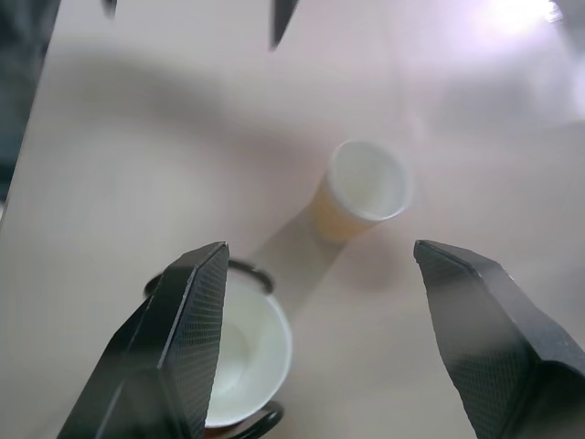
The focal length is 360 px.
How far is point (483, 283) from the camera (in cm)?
7.1
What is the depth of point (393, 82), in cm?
47.6
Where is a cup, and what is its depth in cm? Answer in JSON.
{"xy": [364, 189], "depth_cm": 32.6}
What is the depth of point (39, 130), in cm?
31.2
